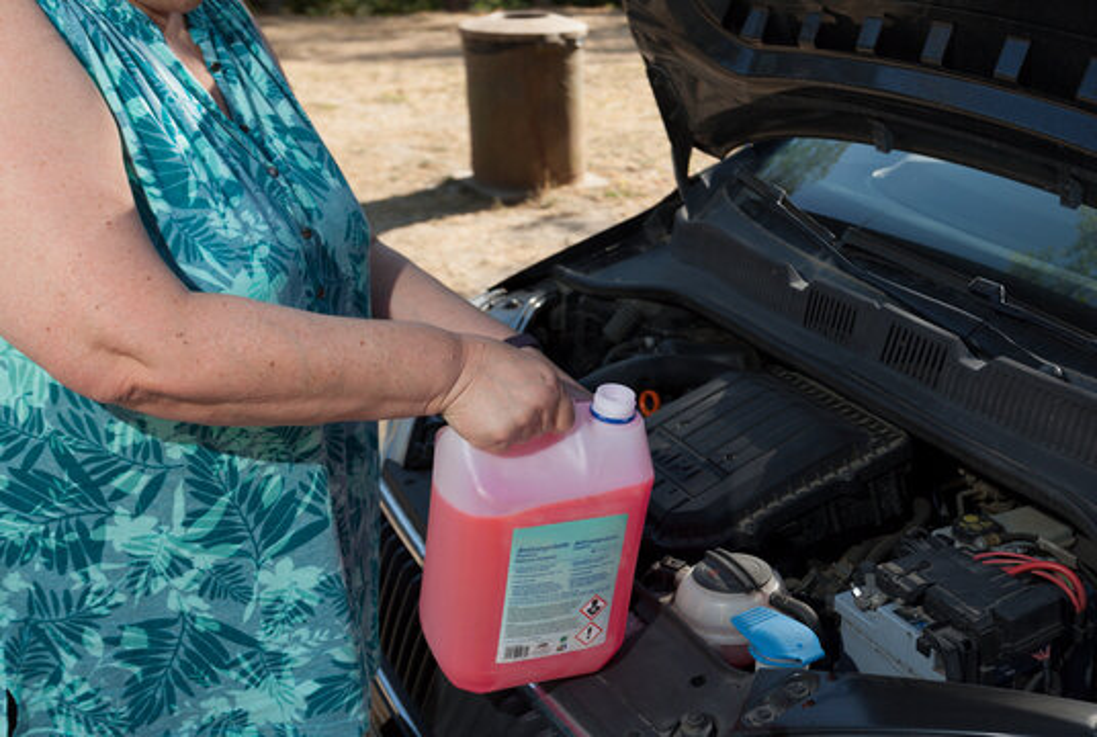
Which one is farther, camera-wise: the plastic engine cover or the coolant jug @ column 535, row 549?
the plastic engine cover
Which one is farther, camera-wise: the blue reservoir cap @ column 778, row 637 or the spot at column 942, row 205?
the spot at column 942, row 205
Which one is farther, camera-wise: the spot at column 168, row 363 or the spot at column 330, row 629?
the spot at column 330, row 629
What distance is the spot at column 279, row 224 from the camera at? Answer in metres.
roughly 1.33m
